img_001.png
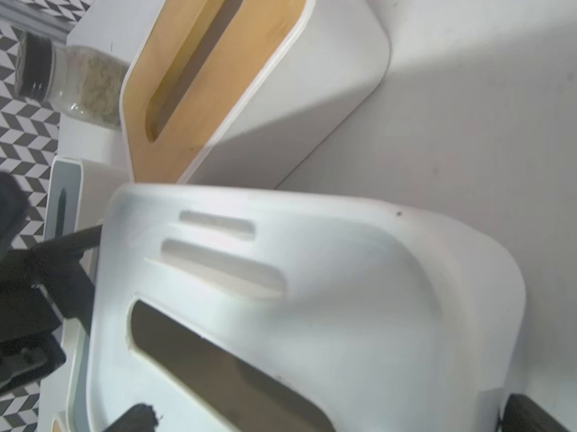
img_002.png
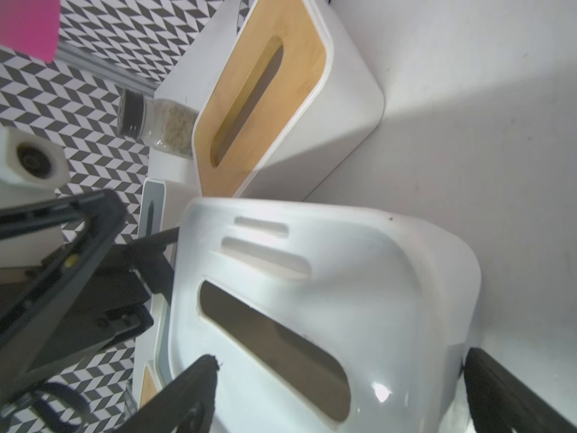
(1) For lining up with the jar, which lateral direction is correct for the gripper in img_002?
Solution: left
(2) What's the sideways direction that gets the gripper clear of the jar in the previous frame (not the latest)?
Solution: right
